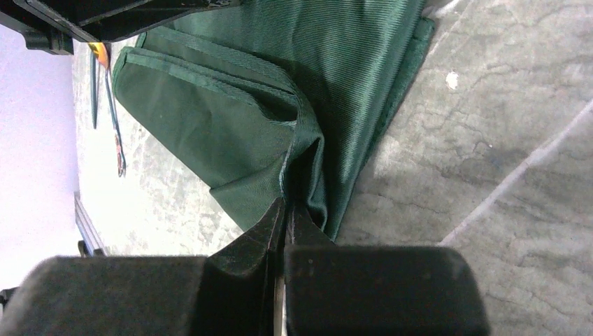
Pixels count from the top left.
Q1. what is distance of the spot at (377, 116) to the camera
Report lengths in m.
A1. ~0.120 metres

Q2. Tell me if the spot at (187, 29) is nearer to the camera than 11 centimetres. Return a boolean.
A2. false

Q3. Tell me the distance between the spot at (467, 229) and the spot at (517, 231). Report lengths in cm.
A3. ~1.4 centimetres

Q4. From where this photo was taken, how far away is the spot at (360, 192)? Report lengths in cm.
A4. ~13.1 centimetres

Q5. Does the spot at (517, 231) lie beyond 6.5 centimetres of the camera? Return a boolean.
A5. true

